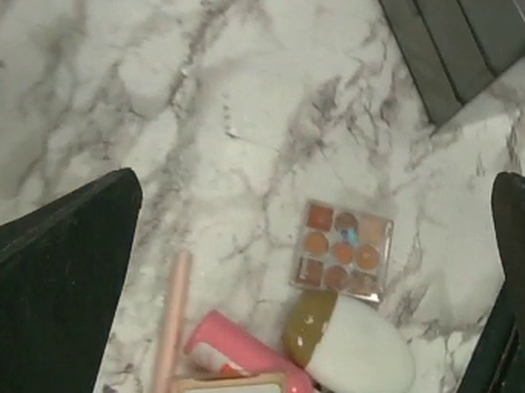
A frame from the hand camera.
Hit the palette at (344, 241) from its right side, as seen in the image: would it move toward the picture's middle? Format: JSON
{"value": "yes"}
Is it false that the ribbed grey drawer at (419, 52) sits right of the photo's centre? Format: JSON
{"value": "no"}
